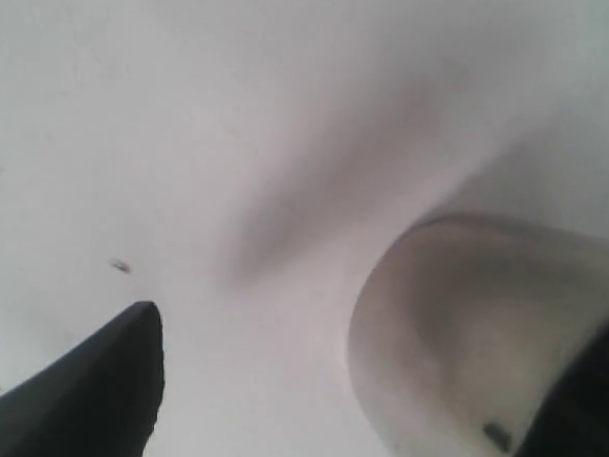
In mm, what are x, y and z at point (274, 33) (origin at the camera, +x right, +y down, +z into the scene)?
(-9, -56, 145)

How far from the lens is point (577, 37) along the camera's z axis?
6.74 inches

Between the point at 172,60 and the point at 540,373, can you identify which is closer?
the point at 540,373

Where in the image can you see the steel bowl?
(465, 330)

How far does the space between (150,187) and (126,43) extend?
38mm

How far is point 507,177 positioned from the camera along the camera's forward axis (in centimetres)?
17.1

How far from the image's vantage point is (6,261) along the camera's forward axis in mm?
135

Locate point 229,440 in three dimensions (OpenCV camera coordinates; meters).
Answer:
(-0.022, 0.063, 0.158)

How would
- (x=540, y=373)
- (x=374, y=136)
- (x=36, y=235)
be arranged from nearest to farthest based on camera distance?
(x=540, y=373) → (x=36, y=235) → (x=374, y=136)

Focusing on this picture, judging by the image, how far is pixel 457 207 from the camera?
16.7 cm

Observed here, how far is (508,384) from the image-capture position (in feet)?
0.32

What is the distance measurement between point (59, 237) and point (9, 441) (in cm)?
7.9

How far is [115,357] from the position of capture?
0.311ft

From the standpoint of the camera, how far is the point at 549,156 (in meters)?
0.17

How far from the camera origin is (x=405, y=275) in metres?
0.16

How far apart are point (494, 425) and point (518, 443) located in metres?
0.01

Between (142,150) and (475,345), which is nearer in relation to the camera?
(475,345)

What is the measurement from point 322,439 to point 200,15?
0.432ft
